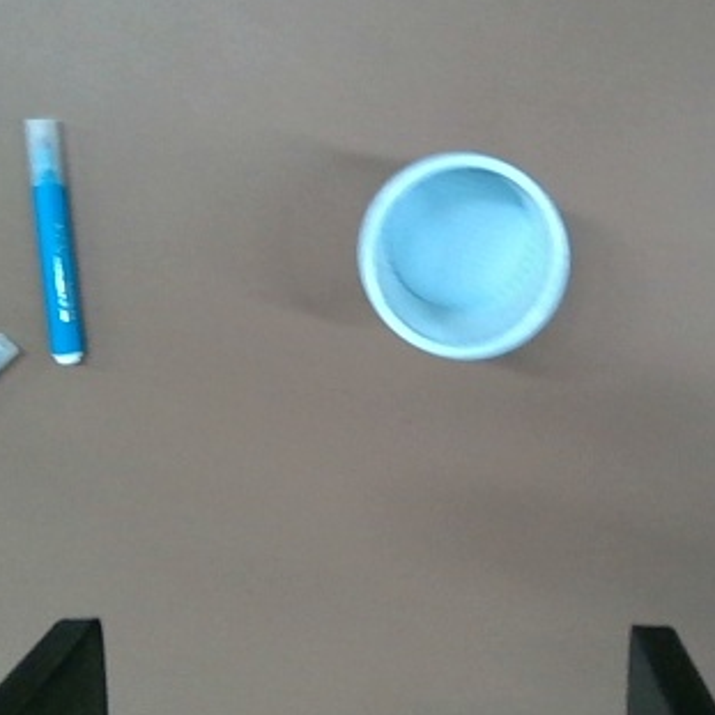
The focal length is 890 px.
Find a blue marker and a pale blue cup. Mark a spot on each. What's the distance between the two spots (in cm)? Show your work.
Blue marker: pixel (44, 136), depth: about 47.2 cm
Pale blue cup: pixel (463, 237), depth: about 48.3 cm
Difference across the image: about 22.9 cm
Depth difference = 48.3 - 47.2 = 1.1 cm
Straight-line distance = sqrt(difference across the image^2 + depth difference^2) = sqrt(22.9^2 + 1.1^2) = 22.9 cm
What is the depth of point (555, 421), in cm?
51.0
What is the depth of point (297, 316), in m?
0.497
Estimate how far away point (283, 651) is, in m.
0.536
